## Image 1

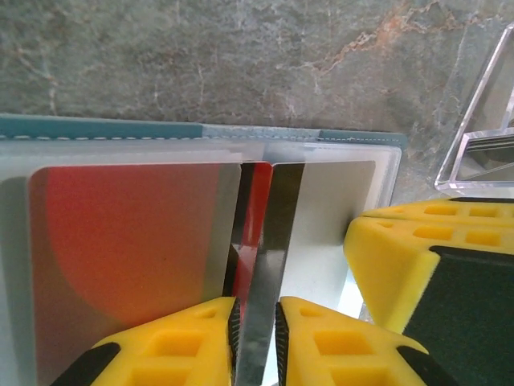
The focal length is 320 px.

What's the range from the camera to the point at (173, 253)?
7.3 cm.
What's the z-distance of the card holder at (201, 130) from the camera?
It's 7.7 cm away.
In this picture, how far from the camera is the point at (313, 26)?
Estimated at 8.8 cm.
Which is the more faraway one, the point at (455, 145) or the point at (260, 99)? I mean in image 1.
Probably the point at (455, 145).
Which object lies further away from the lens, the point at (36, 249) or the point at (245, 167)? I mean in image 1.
The point at (245, 167) is the more distant one.
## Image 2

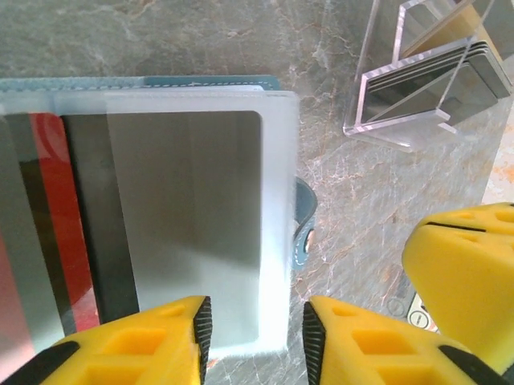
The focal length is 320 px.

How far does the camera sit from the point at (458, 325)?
Looks like 8.4 cm.
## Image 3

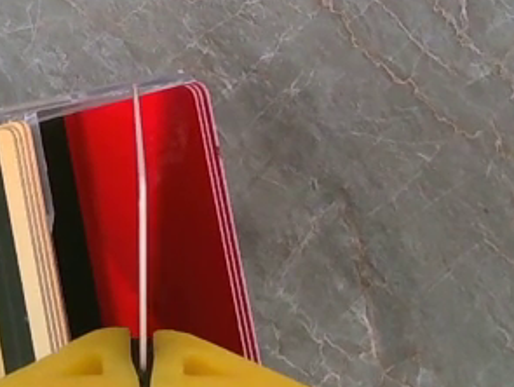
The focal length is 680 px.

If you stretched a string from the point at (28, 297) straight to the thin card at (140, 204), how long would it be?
Looks like 3.0 cm.
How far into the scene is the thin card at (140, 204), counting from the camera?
The depth is 13.1 cm.
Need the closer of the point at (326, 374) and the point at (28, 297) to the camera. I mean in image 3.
That's the point at (28, 297).
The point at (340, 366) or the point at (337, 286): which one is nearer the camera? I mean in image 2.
The nearer one is the point at (340, 366).
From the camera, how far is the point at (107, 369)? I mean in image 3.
The point at (107, 369) sits about 8.1 cm away.
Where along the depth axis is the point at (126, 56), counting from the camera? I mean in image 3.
19.2 cm or so.
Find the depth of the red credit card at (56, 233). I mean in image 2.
The depth is 8.3 cm.
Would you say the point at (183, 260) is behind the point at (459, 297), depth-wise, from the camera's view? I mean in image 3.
nope
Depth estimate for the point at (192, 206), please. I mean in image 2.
Maybe 9.9 cm.
